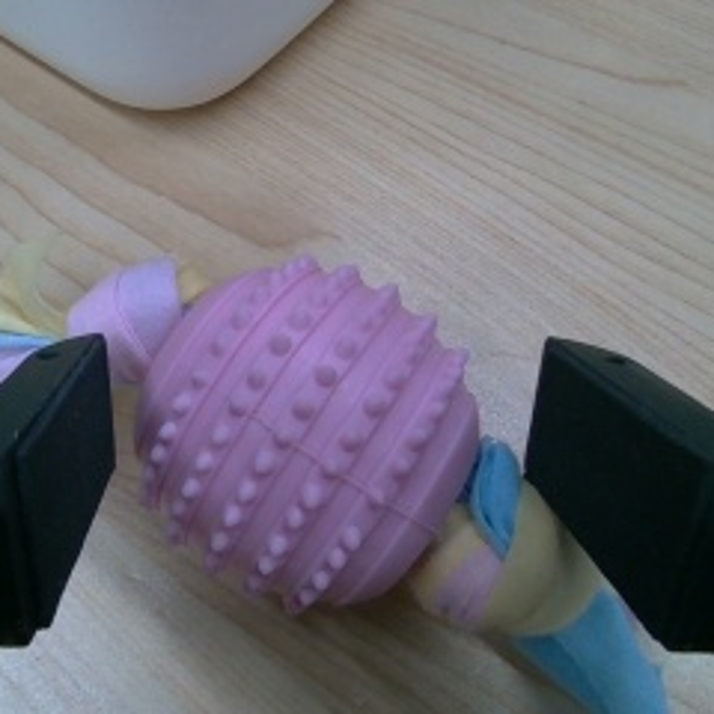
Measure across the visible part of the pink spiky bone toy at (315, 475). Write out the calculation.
True size: about 4.3 cm
Endpoints: (254, 590), (405, 309)
Apparent size = sqrt((405 - 254)^2 + (590 - 309)^2) = 319 px
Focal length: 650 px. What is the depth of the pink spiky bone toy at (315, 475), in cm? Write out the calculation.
Depth = focal length * true size / apparent size = 650 * 4.3 / 319 = 8.8 cm
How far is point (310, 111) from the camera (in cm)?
17.4
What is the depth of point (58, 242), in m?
0.161
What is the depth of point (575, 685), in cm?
11.0
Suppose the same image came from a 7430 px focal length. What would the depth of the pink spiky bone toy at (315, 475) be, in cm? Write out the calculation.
Depth = focal length * true size / apparent size = 7430 * 4.3 / 319 = 100.2 cm
